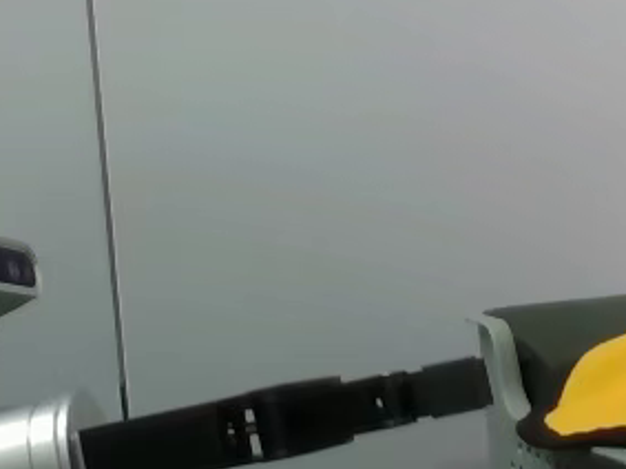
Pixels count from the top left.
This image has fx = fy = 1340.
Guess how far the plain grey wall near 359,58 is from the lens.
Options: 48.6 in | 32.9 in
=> 32.9 in
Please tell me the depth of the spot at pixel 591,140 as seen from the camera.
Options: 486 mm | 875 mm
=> 875 mm
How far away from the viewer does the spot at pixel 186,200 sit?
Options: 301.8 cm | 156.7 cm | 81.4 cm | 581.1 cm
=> 81.4 cm
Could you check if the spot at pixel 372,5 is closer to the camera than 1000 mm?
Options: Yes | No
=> Yes
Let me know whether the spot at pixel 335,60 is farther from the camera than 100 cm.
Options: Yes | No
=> No
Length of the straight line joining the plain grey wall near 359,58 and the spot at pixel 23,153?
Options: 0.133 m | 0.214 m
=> 0.214 m
